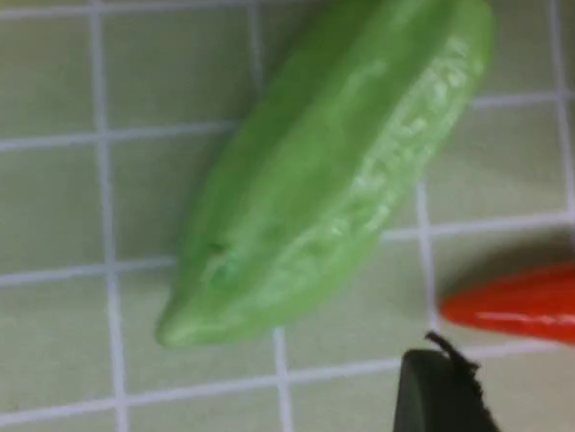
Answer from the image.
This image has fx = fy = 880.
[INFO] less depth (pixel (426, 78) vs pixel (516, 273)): pixel (426, 78)
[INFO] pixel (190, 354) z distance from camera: 256 millimetres
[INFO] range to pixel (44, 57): 251 millimetres
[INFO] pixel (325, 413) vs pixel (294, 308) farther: pixel (325, 413)
